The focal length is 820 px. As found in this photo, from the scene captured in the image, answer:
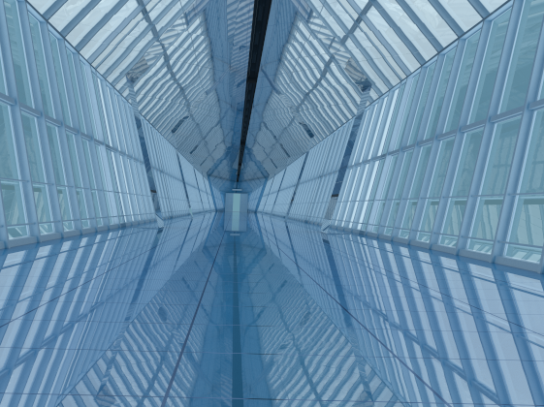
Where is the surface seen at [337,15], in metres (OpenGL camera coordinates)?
(1.13, 3.08, -13.87)

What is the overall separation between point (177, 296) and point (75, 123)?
14.4m

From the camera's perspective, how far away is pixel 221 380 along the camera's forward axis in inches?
144

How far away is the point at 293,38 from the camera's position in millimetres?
15375

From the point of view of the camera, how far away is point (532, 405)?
11.1 feet

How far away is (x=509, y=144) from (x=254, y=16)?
1748 cm

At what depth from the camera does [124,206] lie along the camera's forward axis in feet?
81.6

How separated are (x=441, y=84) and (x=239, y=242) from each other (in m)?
20.0

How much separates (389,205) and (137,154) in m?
7.46

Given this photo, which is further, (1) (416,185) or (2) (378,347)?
(1) (416,185)

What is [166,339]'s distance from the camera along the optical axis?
4.65m

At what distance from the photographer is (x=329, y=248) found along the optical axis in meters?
15.5

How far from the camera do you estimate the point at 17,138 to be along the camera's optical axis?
1437 centimetres

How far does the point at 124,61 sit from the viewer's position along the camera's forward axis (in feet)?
72.2

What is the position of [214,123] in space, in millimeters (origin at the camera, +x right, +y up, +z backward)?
(-2317, 3117, -34124)

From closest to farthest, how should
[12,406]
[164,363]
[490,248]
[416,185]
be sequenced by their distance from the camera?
[12,406] → [164,363] → [490,248] → [416,185]

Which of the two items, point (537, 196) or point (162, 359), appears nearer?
point (162, 359)

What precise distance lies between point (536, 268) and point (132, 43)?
10911 mm

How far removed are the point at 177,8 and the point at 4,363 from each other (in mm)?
10651

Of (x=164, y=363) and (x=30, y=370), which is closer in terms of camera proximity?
(x=30, y=370)

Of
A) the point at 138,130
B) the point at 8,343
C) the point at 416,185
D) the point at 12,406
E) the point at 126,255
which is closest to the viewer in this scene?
the point at 12,406

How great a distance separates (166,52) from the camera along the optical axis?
18.9 meters

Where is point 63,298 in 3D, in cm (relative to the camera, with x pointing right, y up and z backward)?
(-146, -62, -633)
